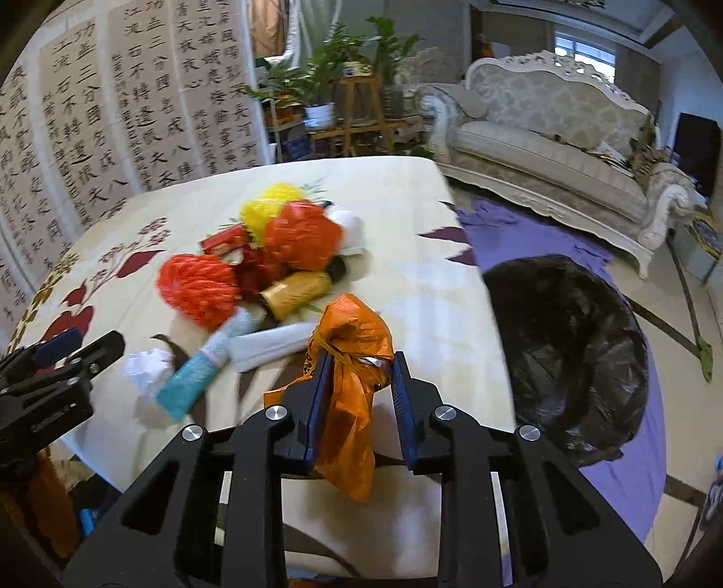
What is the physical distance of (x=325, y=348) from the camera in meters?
0.115

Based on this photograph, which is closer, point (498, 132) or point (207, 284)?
point (207, 284)

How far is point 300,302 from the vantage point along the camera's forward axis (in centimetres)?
19.8

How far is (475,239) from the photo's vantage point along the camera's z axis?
4.233 feet

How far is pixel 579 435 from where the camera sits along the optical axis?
18.4 cm

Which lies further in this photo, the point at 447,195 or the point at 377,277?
the point at 447,195

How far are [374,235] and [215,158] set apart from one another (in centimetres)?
109.9

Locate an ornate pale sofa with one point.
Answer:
(542, 135)

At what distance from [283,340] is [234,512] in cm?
13.6

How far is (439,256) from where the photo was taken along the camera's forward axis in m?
0.236

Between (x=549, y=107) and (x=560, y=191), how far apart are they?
2.639ft

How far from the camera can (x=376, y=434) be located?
137 mm

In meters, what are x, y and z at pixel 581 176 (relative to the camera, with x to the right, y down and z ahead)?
(1.157, -0.610, 1.035)

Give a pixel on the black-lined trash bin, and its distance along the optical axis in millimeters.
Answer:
(570, 343), 328 millimeters

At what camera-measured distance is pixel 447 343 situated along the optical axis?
17.5 centimetres

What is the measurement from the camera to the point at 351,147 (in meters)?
1.375

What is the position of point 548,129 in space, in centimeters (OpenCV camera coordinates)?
(132.6, -115.8, 140.0)

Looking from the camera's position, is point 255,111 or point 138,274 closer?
point 138,274

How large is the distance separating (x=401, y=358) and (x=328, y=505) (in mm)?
87
